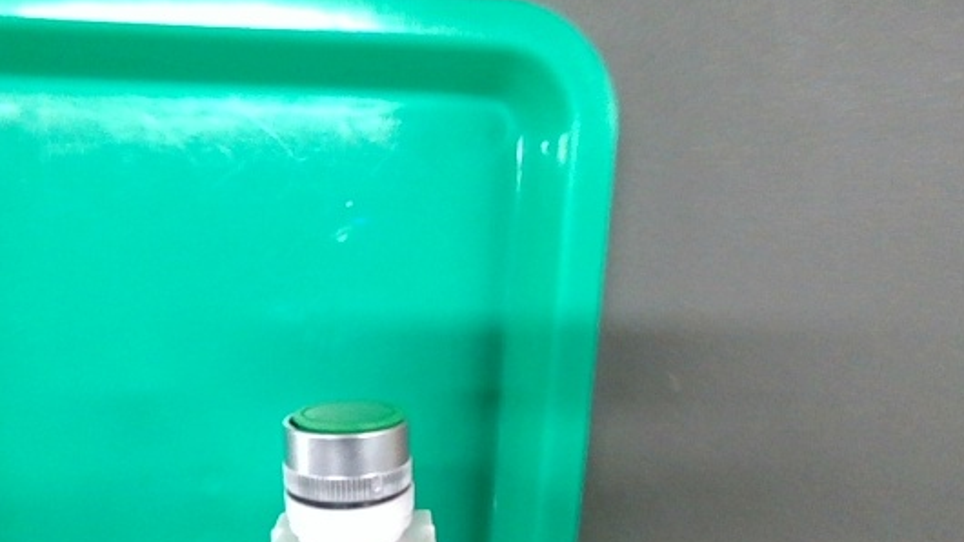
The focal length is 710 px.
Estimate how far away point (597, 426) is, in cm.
26.3
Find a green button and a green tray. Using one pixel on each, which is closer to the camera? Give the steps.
Green button: at (362, 417), depth ≈ 15.6 cm
Green tray: at (131, 219), depth ≈ 23.9 cm
Depths: 15.6 < 23.9
Closer to the camera: green button
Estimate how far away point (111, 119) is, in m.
0.23
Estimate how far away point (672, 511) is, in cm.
27.3
